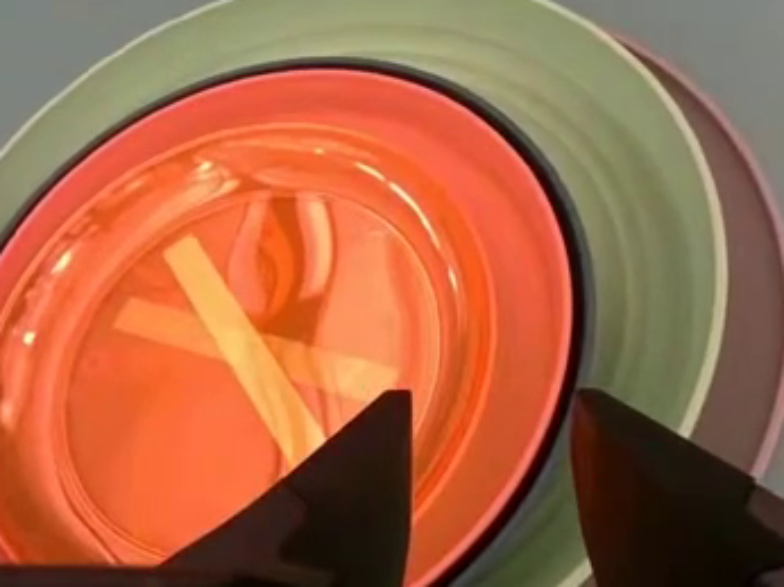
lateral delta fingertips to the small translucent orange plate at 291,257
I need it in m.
left 0.053
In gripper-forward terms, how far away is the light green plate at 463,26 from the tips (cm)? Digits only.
19.1
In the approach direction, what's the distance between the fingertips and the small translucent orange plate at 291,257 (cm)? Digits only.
13.1
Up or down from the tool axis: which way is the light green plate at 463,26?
up
